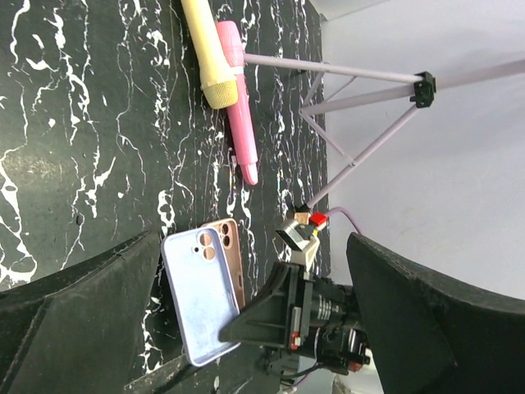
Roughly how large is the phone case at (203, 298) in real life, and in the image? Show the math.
Real span ≈ 15.1 cm
Opposite edges: (187, 231), (218, 356)
Span in the image = √((218 − 187)² + (356 − 231)²) = 129 px
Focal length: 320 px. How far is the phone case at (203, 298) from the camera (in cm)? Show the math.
Depth = focal length × real span ÷ span in the image = 320 × 15.1 ÷ 129 = 37.5 cm
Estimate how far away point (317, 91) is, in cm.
83.2
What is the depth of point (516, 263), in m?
0.667
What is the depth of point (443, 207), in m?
0.742
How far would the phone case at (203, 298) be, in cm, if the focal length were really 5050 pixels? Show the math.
Depth = focal length × real span ÷ span in the image = 5050 × 15.1 ÷ 129 = 591.1 cm
